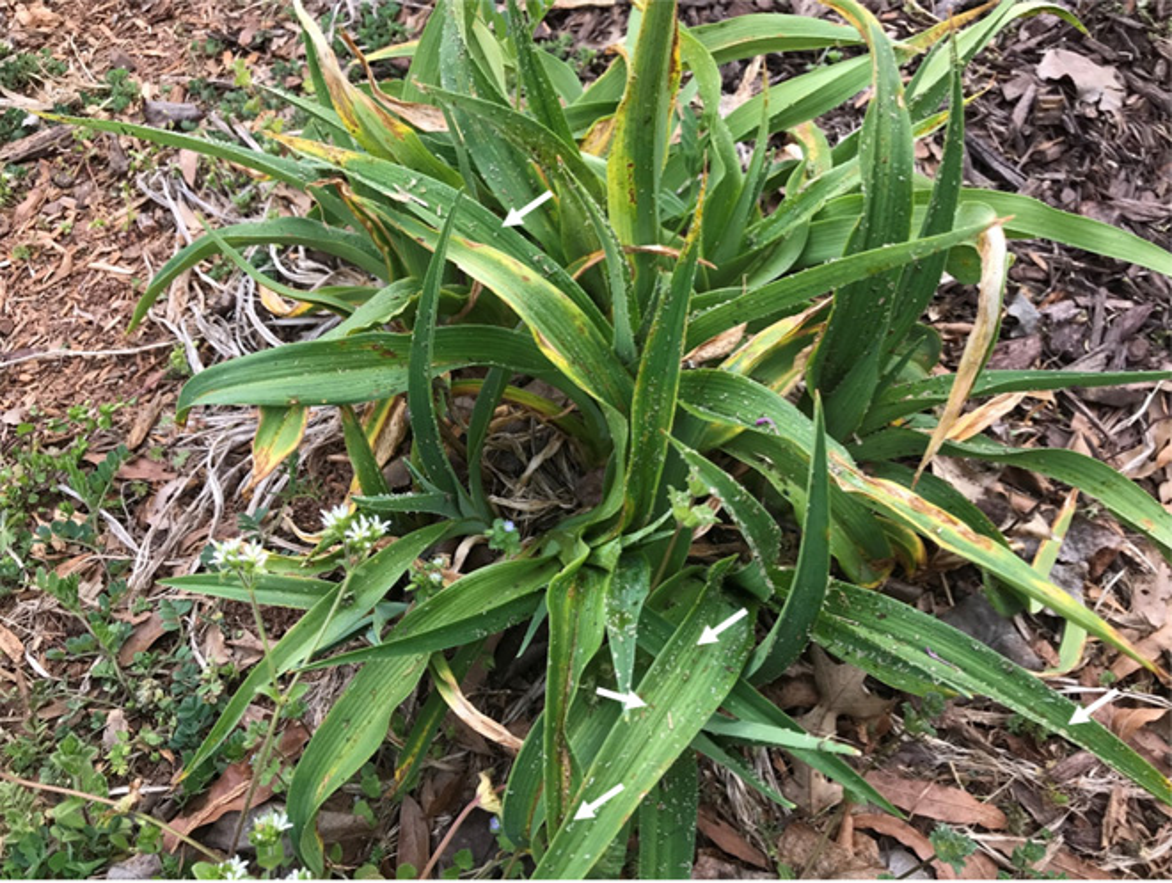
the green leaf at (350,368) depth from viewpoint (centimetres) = 52.4
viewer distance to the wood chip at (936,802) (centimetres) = 54.8
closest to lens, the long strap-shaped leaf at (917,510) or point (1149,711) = long strap-shaped leaf at (917,510)
